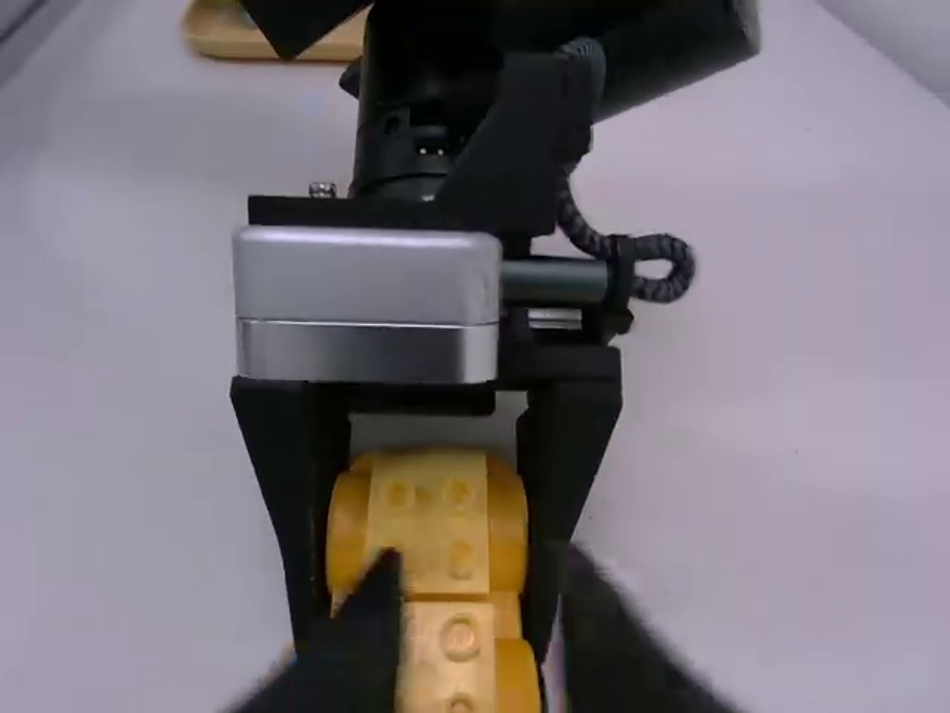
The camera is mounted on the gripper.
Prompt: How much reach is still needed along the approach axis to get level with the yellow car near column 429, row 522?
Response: 4.8 cm

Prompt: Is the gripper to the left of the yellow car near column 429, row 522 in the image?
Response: no

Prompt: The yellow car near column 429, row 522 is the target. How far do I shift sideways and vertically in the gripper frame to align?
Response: 1.3 cm to the left; 3.1 cm down

